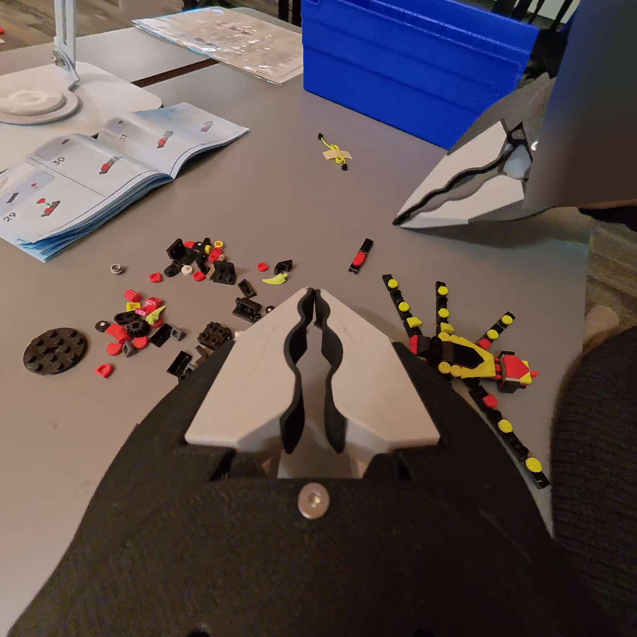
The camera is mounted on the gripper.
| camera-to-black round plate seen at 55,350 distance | 17cm |
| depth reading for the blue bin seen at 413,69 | 33cm |
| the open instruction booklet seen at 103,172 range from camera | 24cm |
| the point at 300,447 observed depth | 16cm |
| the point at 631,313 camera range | 131cm |
